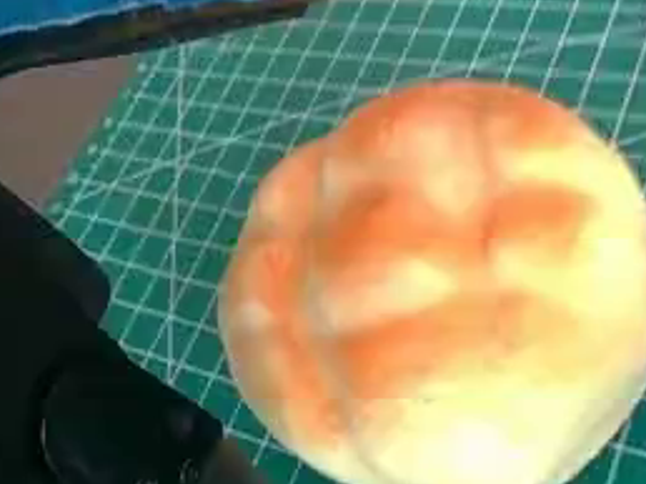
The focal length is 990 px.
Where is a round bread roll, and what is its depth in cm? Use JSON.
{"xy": [444, 289], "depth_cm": 14.6}
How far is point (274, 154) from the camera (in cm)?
24.3
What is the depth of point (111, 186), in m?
0.26
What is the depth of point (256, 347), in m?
0.17
